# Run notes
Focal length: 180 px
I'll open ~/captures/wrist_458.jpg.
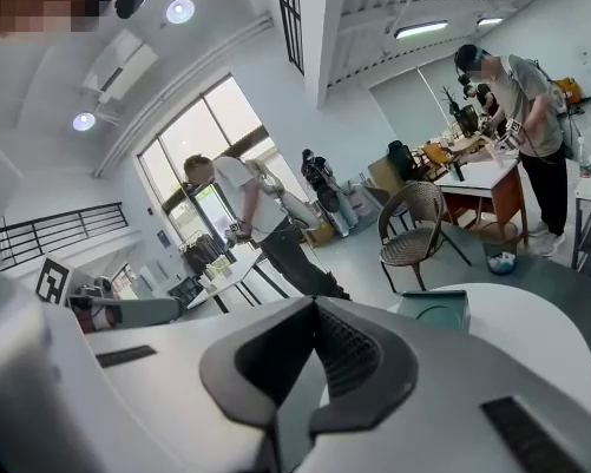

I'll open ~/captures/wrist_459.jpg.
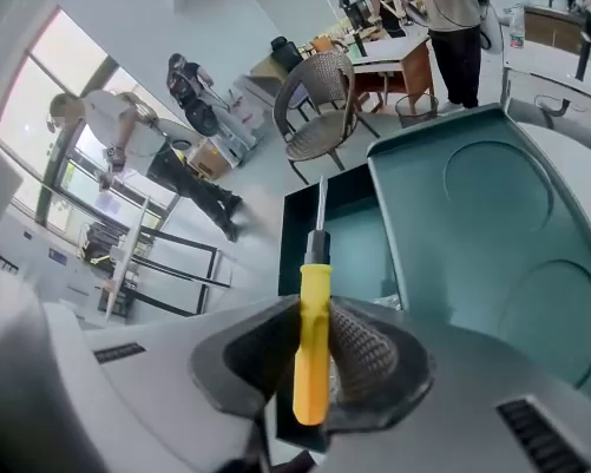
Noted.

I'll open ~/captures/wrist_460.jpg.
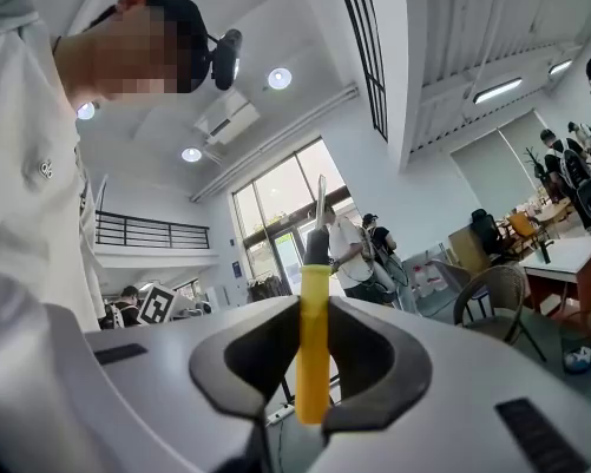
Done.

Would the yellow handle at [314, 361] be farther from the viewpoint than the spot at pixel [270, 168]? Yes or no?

no

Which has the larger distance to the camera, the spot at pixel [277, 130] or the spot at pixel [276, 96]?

the spot at pixel [277, 130]

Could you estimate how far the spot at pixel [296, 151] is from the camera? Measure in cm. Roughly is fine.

approximately 516 centimeters

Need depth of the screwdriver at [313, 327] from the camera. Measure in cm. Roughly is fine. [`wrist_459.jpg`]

approximately 11 centimeters

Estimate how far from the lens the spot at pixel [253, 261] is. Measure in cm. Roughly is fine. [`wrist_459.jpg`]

approximately 139 centimeters

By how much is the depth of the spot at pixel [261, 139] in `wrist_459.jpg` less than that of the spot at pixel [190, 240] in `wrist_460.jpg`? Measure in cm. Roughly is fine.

319 centimeters

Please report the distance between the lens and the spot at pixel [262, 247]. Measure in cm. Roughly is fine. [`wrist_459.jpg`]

approximately 139 centimeters

